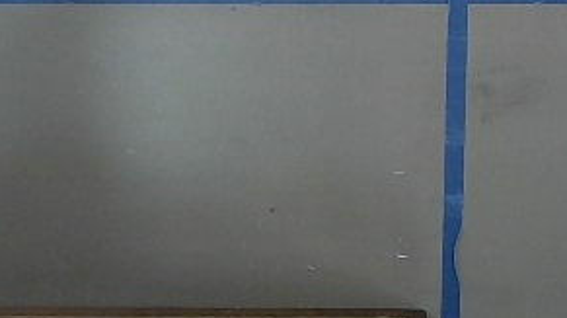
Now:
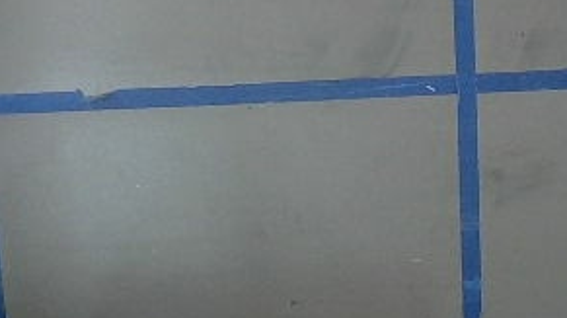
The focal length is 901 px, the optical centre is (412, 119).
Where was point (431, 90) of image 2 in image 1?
out of view
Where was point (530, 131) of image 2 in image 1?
[521, 45]
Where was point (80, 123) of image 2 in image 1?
[57, 16]
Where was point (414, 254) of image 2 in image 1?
[396, 166]
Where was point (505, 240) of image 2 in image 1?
[489, 156]
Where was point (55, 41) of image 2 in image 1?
out of view
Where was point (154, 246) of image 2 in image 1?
[131, 146]
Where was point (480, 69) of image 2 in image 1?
out of view
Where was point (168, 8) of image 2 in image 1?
out of view
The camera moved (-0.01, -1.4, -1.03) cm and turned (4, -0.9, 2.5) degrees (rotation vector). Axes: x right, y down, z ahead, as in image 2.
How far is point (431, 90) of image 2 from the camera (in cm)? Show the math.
Match in image 1: out of view, so can't triangulate
Depth by eye: about 45.3 cm
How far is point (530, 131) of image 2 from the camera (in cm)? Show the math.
Match in image 1: (521, 45)
Lens distortion: small
With the camera's turn undone = (521, 45) rotated by (-4, 0.9, -2.5) degrees = (533, 103)
Parallax in y = 103 - 131 = -28 px
Pixels from centre = 103 - 119 = -16 px
Depth = (focal length * move down - pixels from centre * move ahead) / parallax = (901 * (-1.4) - (-16) * (-1.03)) / (-28) = (-1261.4 - 16.48) / (-28) = -1277.88 / (-28) = 45.6 cm
